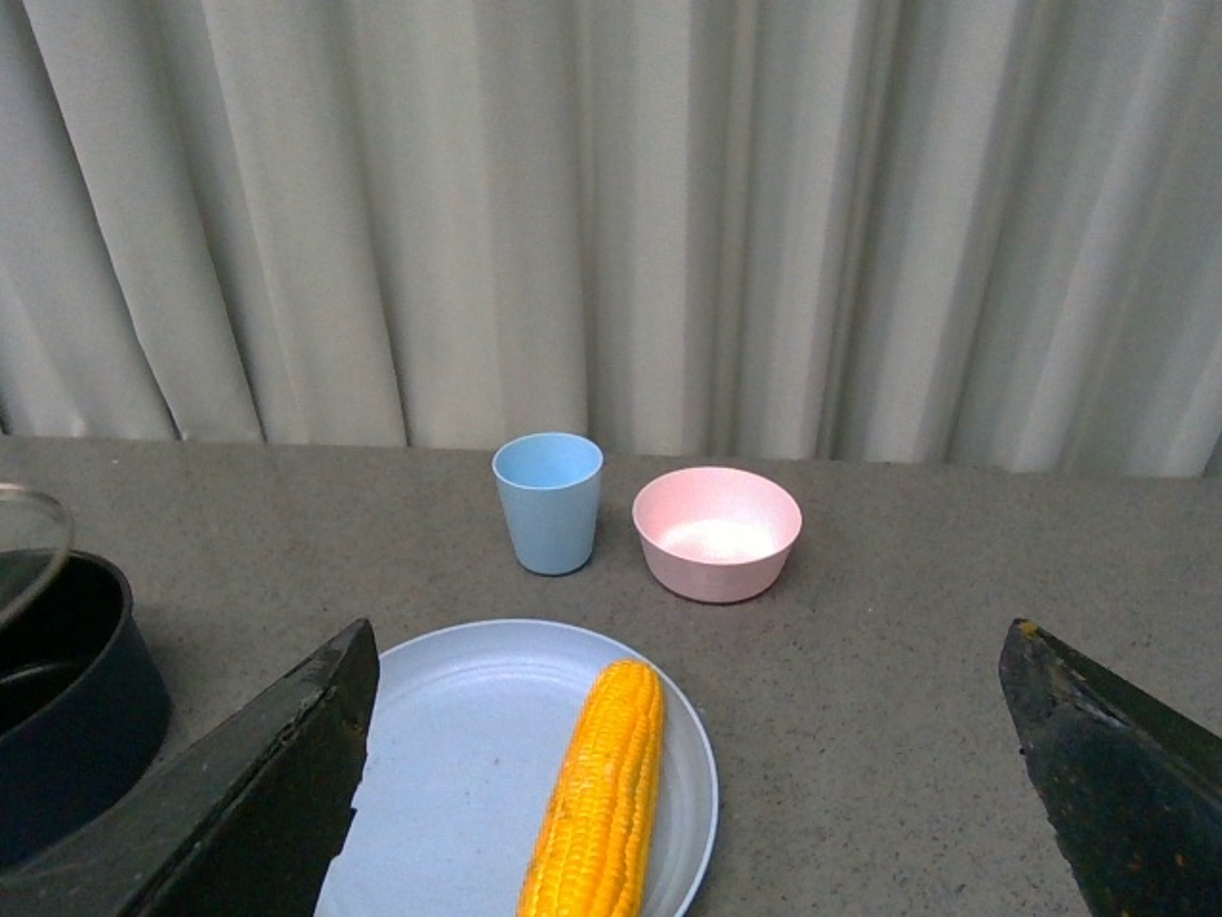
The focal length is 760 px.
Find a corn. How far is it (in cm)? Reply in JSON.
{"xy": [587, 870], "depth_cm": 30.6}
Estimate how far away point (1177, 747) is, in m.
0.073
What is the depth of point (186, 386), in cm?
70.4
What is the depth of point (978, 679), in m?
0.462
